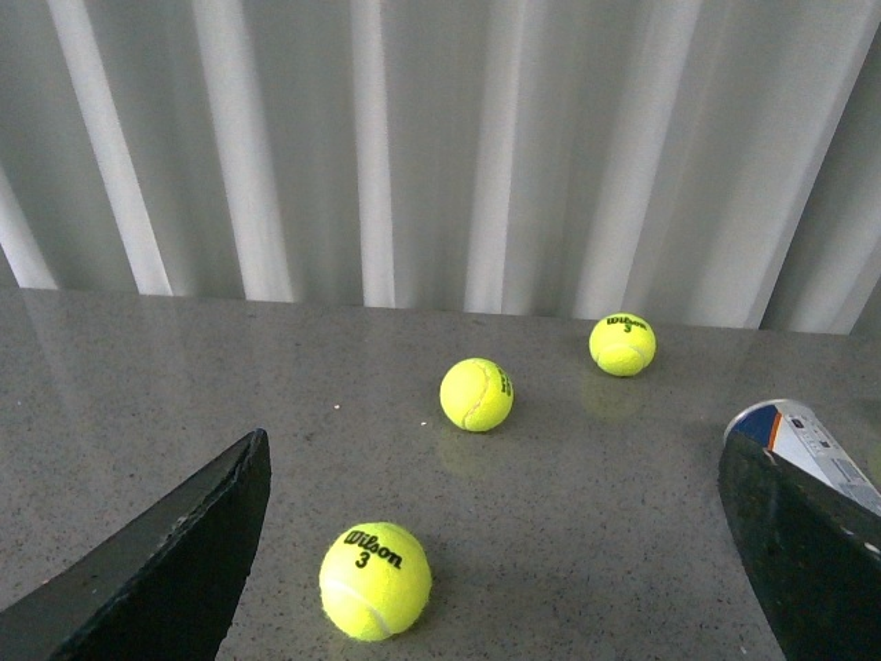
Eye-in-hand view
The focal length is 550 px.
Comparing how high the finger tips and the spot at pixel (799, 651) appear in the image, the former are higher.
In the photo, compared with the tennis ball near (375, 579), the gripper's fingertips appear higher.
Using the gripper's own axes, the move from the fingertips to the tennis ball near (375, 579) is 4.6 centimeters left, 20.7 centimeters down and 12.6 centimeters forward.
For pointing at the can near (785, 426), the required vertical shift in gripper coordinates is down.
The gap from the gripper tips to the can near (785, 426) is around 36.1 centimeters.
